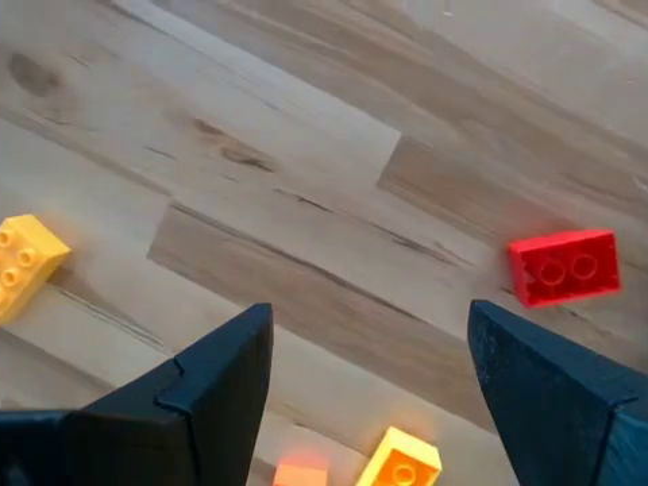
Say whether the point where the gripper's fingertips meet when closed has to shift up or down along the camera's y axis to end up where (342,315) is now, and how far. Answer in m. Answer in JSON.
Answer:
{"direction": "down", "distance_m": 0.025}

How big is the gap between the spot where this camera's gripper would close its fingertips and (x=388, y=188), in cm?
15.1

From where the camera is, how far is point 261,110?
0.248 m

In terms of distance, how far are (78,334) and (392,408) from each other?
20.6cm

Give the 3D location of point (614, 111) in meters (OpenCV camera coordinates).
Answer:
(0.157, -0.071, 0.231)

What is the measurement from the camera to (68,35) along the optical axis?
0.249 metres

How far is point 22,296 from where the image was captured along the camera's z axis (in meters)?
0.263

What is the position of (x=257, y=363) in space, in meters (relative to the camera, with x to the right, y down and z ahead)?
(-0.013, 0.025, 0.089)

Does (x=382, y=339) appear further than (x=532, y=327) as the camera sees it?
Yes

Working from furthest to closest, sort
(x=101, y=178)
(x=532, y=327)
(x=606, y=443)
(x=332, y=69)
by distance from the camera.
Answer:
(x=101, y=178), (x=332, y=69), (x=532, y=327), (x=606, y=443)

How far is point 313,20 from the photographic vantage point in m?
0.236

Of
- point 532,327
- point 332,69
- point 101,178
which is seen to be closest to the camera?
point 532,327

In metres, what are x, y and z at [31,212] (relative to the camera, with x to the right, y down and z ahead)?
(-0.179, -0.019, 0.270)

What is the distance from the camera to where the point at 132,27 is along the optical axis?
245mm

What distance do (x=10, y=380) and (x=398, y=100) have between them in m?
0.307

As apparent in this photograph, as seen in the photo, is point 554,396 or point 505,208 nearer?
point 554,396

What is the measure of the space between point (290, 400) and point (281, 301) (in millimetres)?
66

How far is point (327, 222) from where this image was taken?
0.840 feet

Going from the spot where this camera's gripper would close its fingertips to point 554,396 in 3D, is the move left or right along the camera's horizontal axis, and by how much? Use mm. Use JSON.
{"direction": "right", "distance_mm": 25}

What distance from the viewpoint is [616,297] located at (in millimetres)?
249

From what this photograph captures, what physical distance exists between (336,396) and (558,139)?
19.9cm

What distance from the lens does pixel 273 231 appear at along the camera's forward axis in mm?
260

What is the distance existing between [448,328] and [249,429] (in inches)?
7.76

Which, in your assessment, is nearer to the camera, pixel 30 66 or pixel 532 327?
pixel 532 327

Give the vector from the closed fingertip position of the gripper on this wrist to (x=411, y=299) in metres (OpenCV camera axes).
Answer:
(0.039, 0.015, 0.151)

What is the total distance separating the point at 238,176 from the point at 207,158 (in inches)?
0.81

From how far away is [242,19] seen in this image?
239 mm
